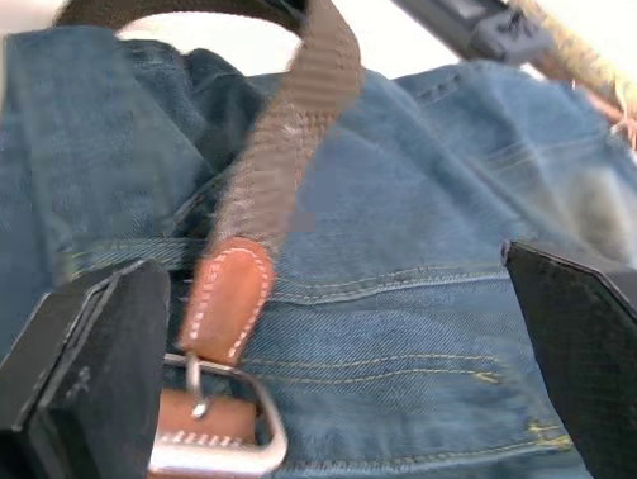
<question>From this vantage point, how far off is the surface at (559,231)?
Options: 0.287 metres | 1.269 metres | 2.671 metres | 0.603 metres</question>
<answer>0.287 metres</answer>
<question>Tell me the distance from the camera to the braided belt at (298,112).
Options: 0.094 metres | 0.037 metres | 0.059 metres | 0.150 metres</question>
<answer>0.150 metres</answer>
<question>If I drew a straight line from the braided belt at (298,112) to the surface at (146,408), how long would it be?
Options: 0.100 metres | 0.031 metres | 0.046 metres | 0.068 metres</question>
<answer>0.100 metres</answer>
<question>Estimate how far the square silver buckle at (212,427) lies from the surface at (559,231) in the physical scene.
Options: 0.238 metres | 0.131 metres</question>
<answer>0.238 metres</answer>
<question>What's the depth to the surface at (166,322)?
Options: 0.101 metres | 0.067 metres</question>
<answer>0.101 metres</answer>
